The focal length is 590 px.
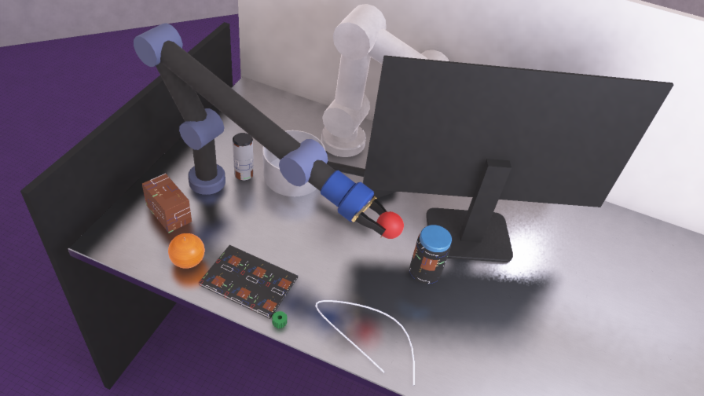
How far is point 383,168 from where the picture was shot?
4.570 feet

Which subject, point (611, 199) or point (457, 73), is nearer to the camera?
point (457, 73)

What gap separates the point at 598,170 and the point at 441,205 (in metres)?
0.424

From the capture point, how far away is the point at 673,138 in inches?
60.06

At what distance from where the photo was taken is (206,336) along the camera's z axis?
2132mm

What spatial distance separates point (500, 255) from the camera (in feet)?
4.993

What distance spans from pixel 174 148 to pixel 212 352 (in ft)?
2.630

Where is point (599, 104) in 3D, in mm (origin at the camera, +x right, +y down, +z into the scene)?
(527, -199, 1255)

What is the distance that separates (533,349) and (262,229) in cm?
71.9

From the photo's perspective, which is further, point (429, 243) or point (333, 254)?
point (333, 254)

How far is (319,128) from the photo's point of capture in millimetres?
1816

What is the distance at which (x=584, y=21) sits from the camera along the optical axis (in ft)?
4.663

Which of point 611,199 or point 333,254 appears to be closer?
point 333,254

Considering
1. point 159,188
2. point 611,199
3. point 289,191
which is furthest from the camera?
point 611,199

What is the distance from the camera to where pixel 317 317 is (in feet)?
4.427

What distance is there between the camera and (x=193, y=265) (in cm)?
138.2

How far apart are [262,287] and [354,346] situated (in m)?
0.259

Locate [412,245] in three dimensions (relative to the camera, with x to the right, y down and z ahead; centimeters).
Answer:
(15.8, 12.4, 152.8)

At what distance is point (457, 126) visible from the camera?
1.301 meters

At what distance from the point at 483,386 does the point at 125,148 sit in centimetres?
108.1

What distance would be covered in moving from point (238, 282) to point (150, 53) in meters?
0.563

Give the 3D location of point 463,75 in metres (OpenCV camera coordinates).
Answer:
(0.228, -0.252, 1.203)

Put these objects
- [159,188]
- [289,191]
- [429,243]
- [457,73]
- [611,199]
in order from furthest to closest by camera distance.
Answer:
[611,199], [289,191], [159,188], [429,243], [457,73]
